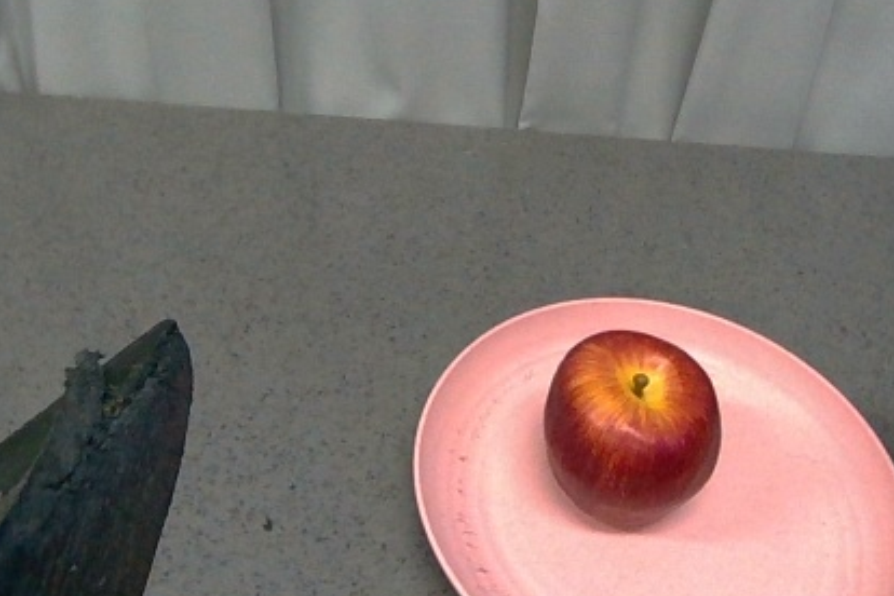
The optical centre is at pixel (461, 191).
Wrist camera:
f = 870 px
xyz of the apple relative to the camera, in cm, axes x right, y down, z forward.
=> (7.2, 9.3, 36.4)
